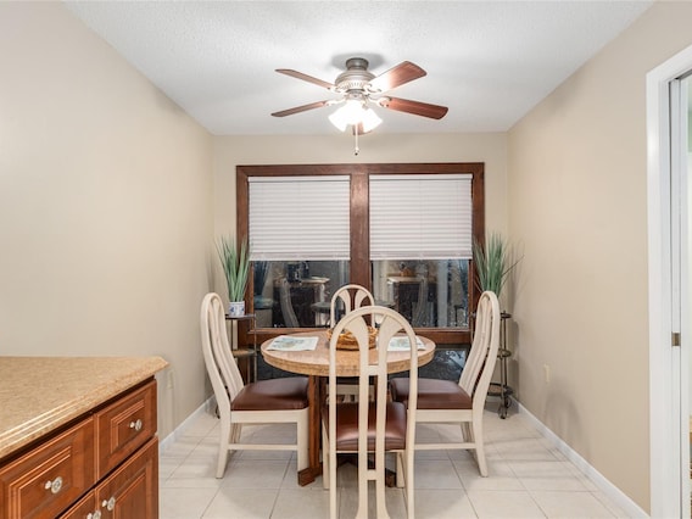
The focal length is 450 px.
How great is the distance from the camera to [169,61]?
2716 mm

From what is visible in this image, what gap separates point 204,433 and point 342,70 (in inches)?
111

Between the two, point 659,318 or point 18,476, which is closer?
point 18,476

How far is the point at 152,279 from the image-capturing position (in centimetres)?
301

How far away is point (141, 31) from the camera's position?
2.37 meters

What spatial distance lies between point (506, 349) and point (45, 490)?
3.70 m

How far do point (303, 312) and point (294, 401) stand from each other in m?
1.76

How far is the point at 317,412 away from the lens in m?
2.72

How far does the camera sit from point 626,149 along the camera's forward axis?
2269mm

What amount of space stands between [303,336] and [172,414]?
1.15 metres

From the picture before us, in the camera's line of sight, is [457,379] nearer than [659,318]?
No

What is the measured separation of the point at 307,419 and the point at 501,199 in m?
2.76

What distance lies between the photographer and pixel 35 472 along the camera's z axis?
1.00 m

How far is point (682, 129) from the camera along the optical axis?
2008mm

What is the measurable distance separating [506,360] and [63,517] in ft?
12.2

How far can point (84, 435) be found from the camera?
3.85ft

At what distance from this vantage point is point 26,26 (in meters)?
1.90

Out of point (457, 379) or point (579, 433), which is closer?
point (579, 433)

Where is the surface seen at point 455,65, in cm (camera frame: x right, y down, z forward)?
(68, -121, 275)

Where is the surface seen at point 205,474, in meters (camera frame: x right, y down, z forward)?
(-0.86, 1.32, 2.78)

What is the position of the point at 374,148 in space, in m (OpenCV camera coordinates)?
(0.27, -1.06, 4.25)

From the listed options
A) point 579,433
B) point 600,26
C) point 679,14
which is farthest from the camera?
point 579,433

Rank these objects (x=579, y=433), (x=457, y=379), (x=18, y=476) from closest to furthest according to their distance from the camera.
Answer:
1. (x=18, y=476)
2. (x=579, y=433)
3. (x=457, y=379)
